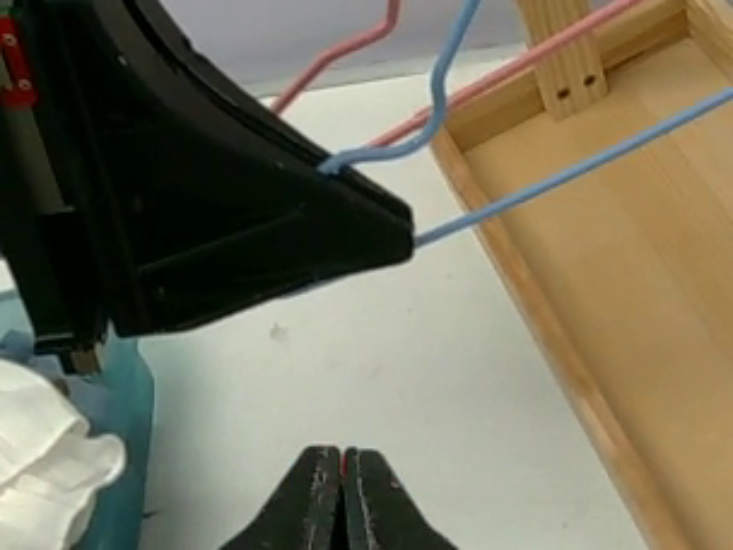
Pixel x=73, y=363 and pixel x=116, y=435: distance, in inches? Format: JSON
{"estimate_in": 18.0}
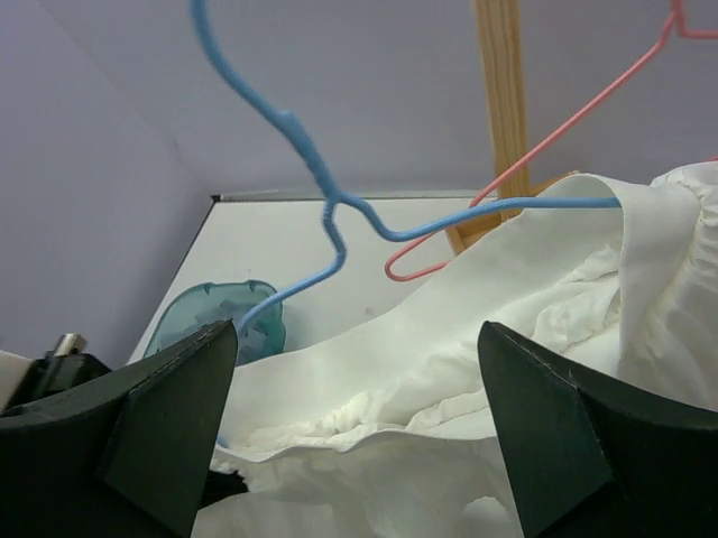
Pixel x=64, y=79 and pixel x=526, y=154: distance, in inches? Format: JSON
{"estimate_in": 32.1}
